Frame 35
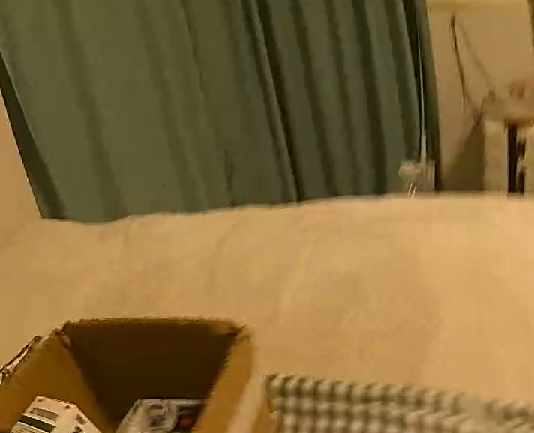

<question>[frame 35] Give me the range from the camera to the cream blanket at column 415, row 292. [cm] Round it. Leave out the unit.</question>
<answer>53</answer>
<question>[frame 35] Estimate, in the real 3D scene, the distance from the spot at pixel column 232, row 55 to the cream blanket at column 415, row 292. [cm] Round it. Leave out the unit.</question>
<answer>182</answer>
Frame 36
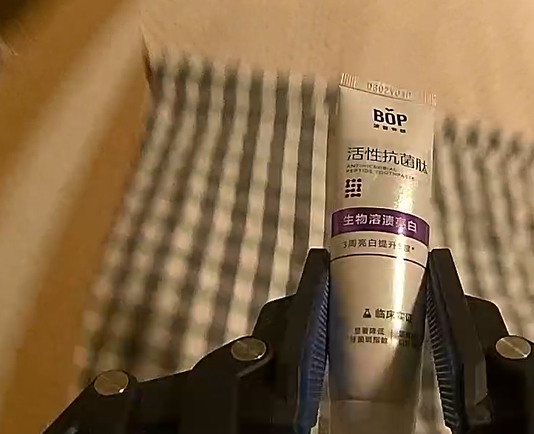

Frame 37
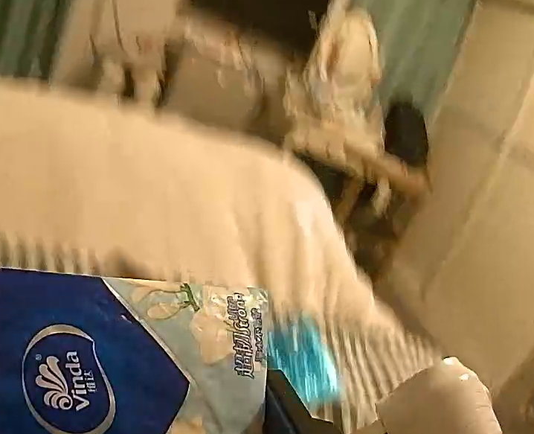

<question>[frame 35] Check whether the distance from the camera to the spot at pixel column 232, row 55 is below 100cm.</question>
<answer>no</answer>
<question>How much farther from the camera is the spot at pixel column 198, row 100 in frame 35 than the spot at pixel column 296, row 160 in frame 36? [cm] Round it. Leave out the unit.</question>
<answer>156</answer>
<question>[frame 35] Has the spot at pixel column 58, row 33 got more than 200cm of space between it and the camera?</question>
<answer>no</answer>
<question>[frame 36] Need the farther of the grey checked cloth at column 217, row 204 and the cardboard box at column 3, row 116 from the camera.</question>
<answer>grey checked cloth</answer>
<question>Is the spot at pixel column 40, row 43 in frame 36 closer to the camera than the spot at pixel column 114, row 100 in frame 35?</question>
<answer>yes</answer>
